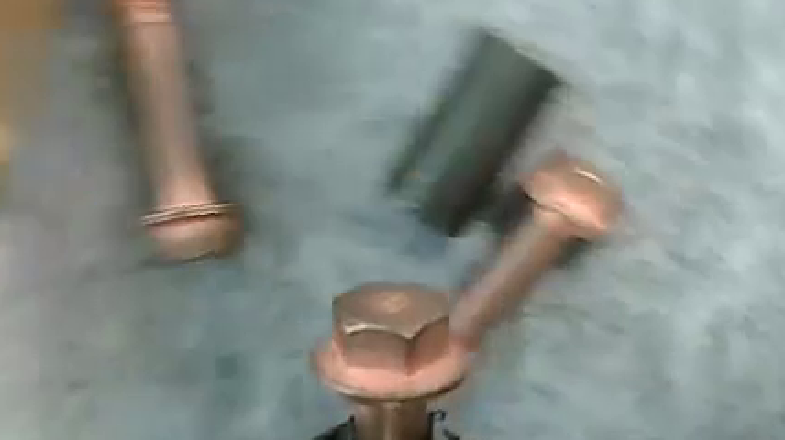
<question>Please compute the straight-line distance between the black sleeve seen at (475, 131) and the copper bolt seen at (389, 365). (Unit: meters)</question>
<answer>0.057 m.</answer>
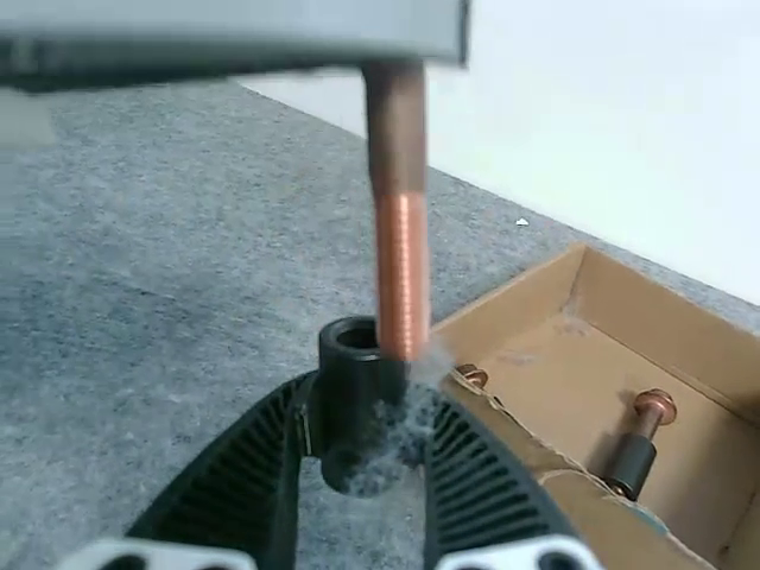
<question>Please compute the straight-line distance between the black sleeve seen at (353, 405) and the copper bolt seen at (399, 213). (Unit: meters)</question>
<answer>0.040 m.</answer>
